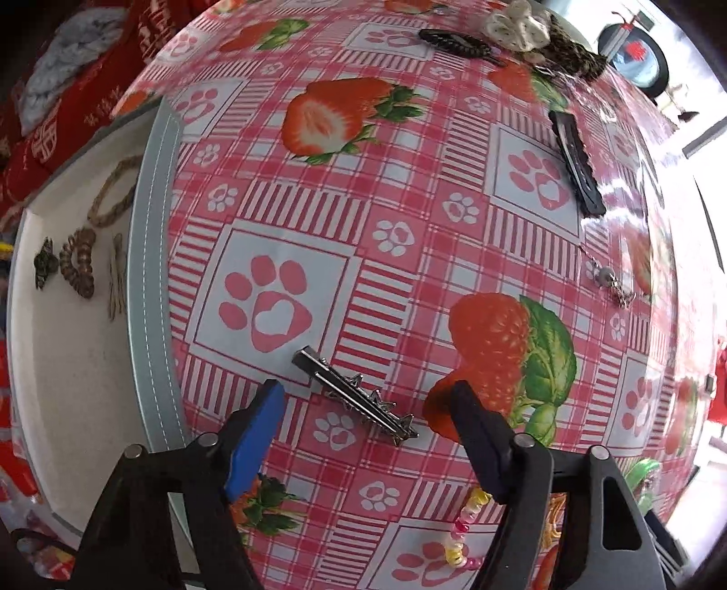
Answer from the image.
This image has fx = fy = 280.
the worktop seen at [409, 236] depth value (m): 0.130
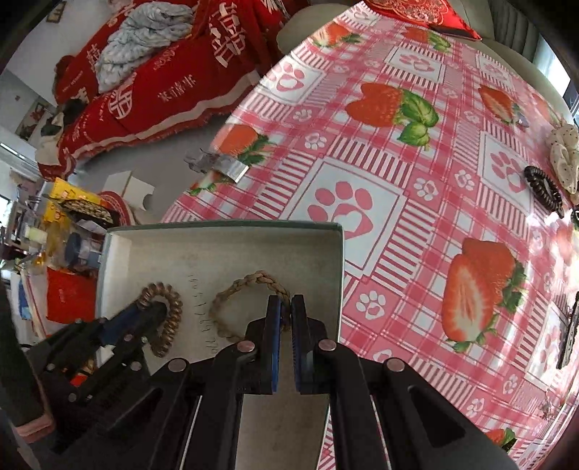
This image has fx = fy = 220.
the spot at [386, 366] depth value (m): 0.064
